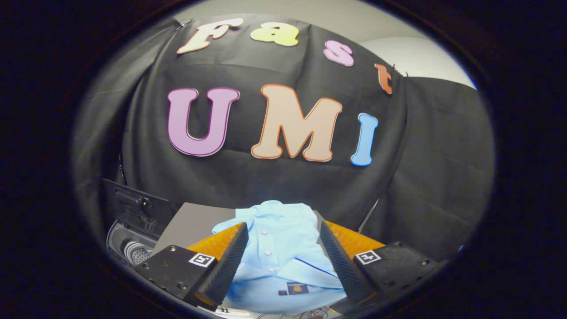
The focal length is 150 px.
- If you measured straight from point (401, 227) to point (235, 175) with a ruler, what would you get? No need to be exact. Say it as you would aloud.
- ninety-five centimetres
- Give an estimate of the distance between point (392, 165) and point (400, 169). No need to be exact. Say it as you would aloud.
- seven centimetres
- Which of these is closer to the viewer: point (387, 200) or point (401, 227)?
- point (401, 227)
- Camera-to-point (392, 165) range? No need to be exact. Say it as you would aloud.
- seventy centimetres
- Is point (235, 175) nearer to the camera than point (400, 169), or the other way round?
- point (235, 175)
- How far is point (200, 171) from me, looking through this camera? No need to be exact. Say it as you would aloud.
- forty-nine centimetres
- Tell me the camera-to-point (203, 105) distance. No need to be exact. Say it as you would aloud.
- forty-three centimetres
